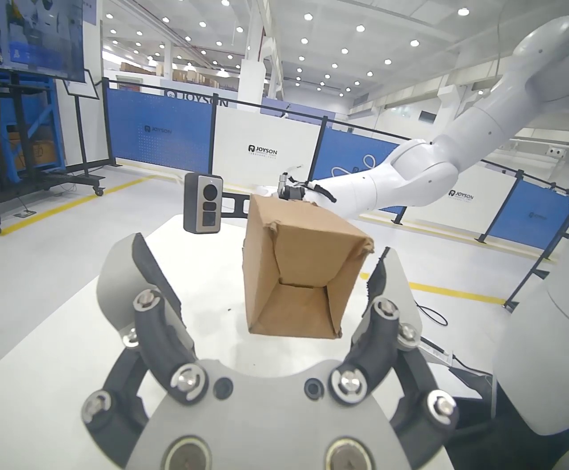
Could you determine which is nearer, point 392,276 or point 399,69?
point 392,276

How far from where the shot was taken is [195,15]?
13.320 ft

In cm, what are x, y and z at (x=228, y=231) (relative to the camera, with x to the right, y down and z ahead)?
(-13.6, -2.4, 67.1)

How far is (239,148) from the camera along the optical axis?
2845 millimetres

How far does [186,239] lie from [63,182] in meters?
2.286

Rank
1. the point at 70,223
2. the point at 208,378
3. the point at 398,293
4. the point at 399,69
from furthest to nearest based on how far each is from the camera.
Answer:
the point at 399,69 > the point at 70,223 > the point at 398,293 > the point at 208,378

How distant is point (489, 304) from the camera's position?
165.8 cm

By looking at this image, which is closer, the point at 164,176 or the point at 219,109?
the point at 219,109

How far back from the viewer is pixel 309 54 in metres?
5.250

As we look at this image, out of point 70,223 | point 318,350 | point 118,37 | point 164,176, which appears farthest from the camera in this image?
point 118,37

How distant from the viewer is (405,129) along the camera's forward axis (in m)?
4.951

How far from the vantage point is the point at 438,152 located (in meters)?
0.356

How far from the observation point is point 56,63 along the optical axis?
1.489m

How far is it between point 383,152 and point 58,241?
3.368 meters

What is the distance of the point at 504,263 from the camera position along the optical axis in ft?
8.040

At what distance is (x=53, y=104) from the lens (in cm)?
198.3

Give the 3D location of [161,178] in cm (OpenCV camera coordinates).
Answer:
(-157.8, -86.3, 299.1)

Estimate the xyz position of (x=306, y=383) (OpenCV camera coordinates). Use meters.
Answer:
(0.010, 0.042, 0.061)

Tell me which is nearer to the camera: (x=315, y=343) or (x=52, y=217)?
(x=315, y=343)

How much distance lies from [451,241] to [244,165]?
3.018m

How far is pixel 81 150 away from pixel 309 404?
139.57 inches

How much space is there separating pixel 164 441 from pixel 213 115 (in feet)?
10.436

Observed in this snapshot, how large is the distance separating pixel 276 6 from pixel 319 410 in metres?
6.301
